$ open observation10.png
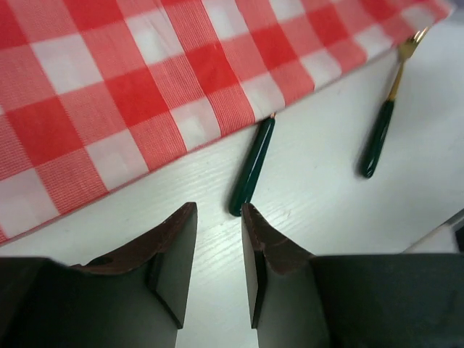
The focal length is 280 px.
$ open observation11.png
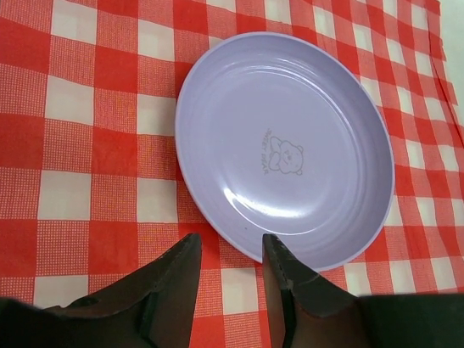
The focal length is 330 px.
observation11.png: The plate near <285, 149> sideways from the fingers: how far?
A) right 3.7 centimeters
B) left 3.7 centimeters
A
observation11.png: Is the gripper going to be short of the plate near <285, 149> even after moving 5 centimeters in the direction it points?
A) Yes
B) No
A
